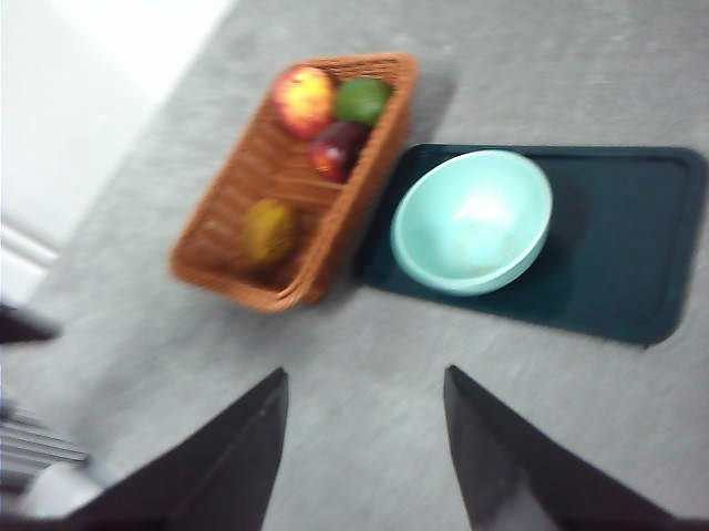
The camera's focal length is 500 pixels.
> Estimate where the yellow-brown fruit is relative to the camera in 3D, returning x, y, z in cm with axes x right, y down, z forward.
-9.0, -3.4, 48.1
